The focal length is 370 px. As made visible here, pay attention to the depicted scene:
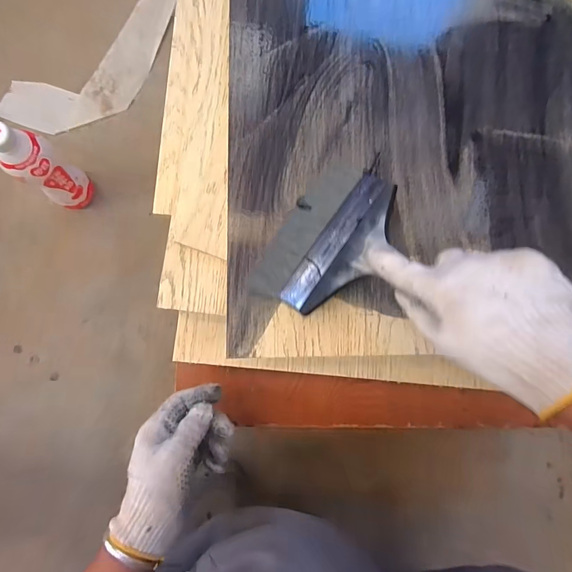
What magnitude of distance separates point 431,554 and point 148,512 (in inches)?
19.07

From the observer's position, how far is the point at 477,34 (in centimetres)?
44.1

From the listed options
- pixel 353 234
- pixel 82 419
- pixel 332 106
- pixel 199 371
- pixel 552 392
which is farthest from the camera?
pixel 82 419

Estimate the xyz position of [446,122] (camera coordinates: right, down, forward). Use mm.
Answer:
(188, -192, 428)

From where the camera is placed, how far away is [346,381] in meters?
0.516

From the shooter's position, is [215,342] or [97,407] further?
[97,407]

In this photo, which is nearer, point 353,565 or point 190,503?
point 353,565

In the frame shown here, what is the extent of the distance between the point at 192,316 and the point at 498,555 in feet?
2.042

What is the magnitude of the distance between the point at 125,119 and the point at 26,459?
1.807 ft

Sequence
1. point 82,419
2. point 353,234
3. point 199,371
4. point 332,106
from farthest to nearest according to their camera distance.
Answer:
point 82,419 → point 199,371 → point 332,106 → point 353,234

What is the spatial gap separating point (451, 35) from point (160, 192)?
1.297ft

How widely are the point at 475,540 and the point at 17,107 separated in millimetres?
1031

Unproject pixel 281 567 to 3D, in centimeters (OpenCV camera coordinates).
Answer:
(-0.3, 18.5, 25.2)

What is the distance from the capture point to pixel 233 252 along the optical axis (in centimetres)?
38.5

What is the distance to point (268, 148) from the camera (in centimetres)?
39.9

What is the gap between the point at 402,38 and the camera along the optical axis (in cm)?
43.0

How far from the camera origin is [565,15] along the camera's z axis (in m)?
0.458

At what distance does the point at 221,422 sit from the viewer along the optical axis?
1.342 feet

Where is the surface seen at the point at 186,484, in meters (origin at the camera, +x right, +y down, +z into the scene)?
(-0.096, 0.189, 0.359)

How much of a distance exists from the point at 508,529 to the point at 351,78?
728 mm

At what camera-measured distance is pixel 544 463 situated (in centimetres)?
64.9

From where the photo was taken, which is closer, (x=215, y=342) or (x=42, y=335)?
(x=215, y=342)

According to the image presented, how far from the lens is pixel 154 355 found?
58.6 cm
